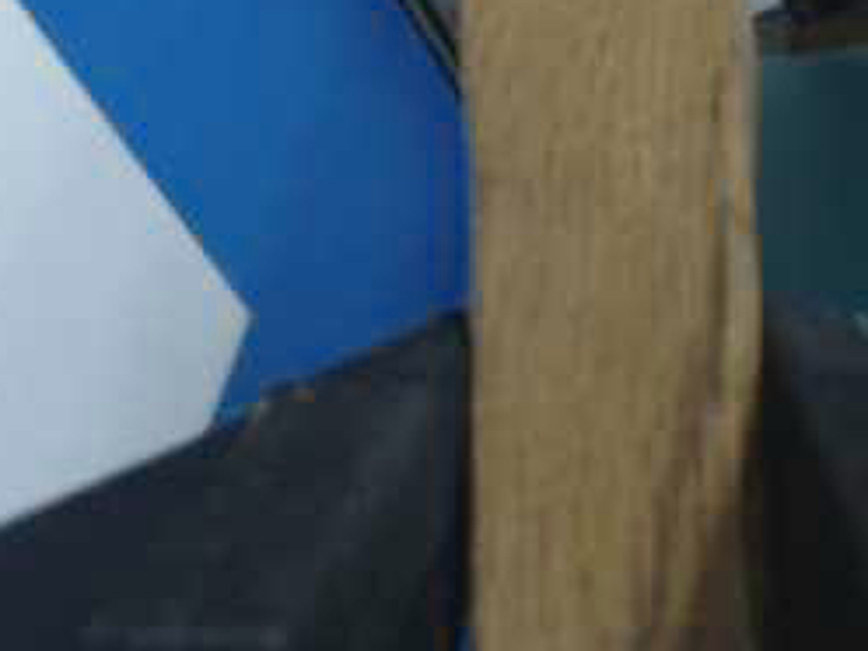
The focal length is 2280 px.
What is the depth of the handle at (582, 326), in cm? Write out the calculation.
Actual span: about 1.8 cm
Endpoints: (470, 328), (757, 325)
Span in pixels = sqrt((757 - 470)^2 + (328 - 325)^2) = 287 px
Distance from the camera = focal length * actual span / span in pixels = 2280 * 1.8 / 287 = 14.3 cm
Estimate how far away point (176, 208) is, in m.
0.507
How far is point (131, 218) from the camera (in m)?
0.491
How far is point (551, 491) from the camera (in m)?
0.134
